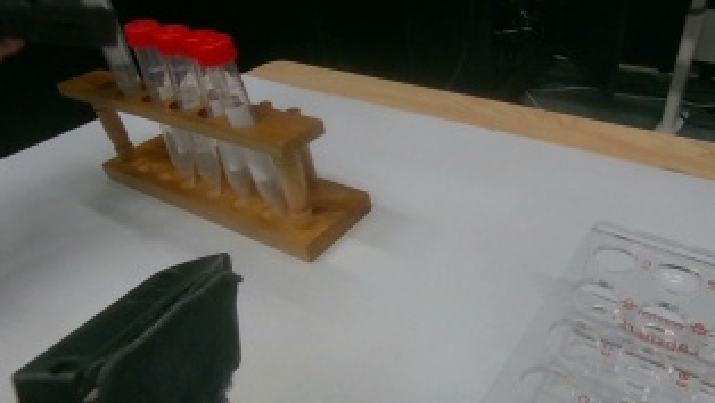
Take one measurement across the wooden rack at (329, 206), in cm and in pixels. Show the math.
Actual span ≈ 25.2 cm
Edge pixels: (63, 84), (365, 212)
Span in pixels = √((365 - 63)² + (212 - 84)²) = 328 px
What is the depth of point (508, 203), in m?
0.356
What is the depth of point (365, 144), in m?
0.441
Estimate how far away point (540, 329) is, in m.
0.179
